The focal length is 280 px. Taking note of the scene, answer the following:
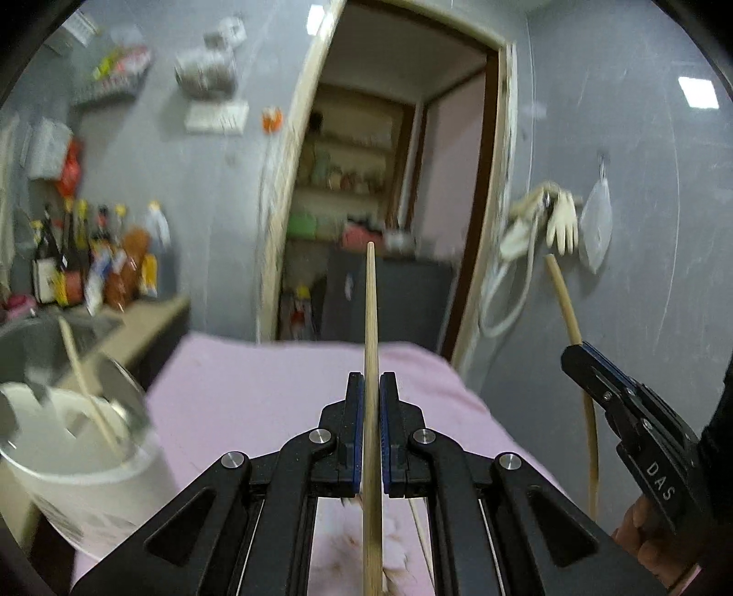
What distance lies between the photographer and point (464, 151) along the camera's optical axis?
1.286 m

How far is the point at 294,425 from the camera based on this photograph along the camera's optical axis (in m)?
0.303

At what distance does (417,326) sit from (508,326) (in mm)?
483

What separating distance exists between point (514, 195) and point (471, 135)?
618 mm

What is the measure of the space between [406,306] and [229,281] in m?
0.811

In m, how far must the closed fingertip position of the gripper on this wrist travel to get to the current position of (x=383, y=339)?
1.167

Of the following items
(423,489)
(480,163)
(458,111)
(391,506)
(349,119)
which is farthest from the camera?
(349,119)

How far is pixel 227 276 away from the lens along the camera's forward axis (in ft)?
2.256

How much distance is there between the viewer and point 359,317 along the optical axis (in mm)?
1218

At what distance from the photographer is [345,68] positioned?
150.9cm

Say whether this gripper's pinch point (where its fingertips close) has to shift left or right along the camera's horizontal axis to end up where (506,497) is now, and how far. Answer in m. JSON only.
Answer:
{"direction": "right", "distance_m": 0.034}

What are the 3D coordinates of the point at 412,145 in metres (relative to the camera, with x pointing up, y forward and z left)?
(1.227, 1.830, -0.337)

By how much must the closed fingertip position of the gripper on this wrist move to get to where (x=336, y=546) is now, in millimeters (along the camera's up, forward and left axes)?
(-152, 32, 25)

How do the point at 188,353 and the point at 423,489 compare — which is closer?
the point at 423,489

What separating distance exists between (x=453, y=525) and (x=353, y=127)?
2.296m

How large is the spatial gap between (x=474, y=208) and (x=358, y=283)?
57.0 centimetres

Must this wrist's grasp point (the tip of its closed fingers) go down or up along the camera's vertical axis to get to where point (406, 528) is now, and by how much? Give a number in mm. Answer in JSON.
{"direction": "down", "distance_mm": 159}

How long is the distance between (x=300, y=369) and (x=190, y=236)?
50.6 centimetres

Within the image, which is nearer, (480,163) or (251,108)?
(251,108)

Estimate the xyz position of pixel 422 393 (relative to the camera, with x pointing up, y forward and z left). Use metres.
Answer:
(-0.129, 0.412, -0.084)

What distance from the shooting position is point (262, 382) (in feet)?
1.207

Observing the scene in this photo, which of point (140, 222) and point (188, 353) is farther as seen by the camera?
point (140, 222)

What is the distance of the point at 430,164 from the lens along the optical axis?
1.640 metres

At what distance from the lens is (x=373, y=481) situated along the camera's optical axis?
0.306ft

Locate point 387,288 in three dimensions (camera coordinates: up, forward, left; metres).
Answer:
(0.090, 1.223, -0.084)

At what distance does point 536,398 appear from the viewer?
2.558 feet

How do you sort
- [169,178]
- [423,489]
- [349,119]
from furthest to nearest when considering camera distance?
[349,119] → [169,178] → [423,489]
